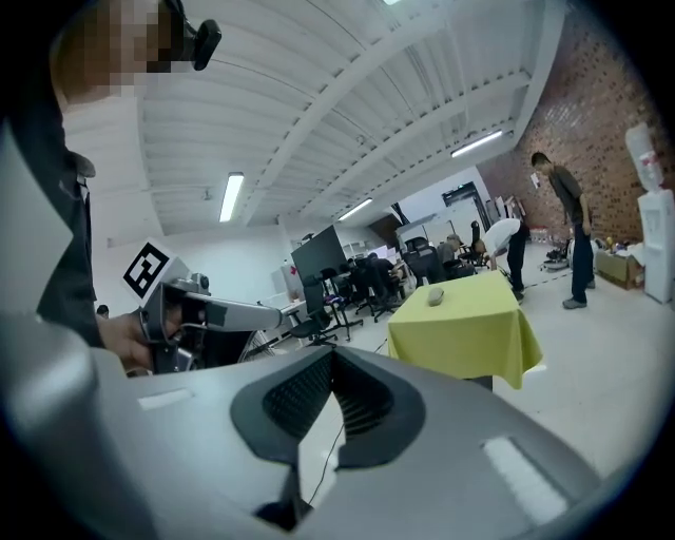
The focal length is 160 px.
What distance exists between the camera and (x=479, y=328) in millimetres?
469

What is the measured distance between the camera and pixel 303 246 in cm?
269.6

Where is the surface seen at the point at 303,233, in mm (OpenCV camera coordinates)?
(-904, -907, 4150)

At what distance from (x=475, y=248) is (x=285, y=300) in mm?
4032

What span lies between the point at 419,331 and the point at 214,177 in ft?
9.66

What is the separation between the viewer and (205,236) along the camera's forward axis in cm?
273.3

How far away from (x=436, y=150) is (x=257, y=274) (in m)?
4.95

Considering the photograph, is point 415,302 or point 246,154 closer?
point 415,302

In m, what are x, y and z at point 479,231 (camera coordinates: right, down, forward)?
(3.171, -0.802, 2.802)

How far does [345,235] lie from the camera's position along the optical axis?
5188 mm

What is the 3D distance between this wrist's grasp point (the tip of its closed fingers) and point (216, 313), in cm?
12.0

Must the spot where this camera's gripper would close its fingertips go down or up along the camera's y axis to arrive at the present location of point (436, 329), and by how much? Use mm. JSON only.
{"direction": "down", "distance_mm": 217}

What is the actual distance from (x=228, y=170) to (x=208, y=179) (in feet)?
1.14

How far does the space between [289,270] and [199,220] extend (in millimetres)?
2162

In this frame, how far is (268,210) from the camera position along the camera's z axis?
347.1cm

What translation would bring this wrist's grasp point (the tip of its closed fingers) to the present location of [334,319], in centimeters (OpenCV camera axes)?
(-3.8, 102.0, 310.3)

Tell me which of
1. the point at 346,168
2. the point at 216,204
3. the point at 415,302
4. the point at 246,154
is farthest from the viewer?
the point at 346,168

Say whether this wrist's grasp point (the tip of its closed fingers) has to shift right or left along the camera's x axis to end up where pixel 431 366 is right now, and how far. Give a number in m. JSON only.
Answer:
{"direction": "right", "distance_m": 0.471}

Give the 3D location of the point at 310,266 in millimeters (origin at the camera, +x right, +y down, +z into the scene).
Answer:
(-459, -20, 2734)

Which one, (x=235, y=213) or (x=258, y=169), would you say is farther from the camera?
(x=235, y=213)

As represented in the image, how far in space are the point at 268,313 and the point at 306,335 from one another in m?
2.06

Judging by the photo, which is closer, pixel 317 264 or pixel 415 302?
pixel 415 302

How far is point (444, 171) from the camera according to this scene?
3.29m

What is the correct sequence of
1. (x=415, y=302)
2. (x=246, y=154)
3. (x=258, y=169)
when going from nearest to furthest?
1. (x=415, y=302)
2. (x=246, y=154)
3. (x=258, y=169)

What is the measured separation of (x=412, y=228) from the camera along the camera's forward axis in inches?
203.19

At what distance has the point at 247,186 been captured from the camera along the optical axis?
2341 mm

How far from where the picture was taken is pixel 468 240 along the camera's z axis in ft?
12.98
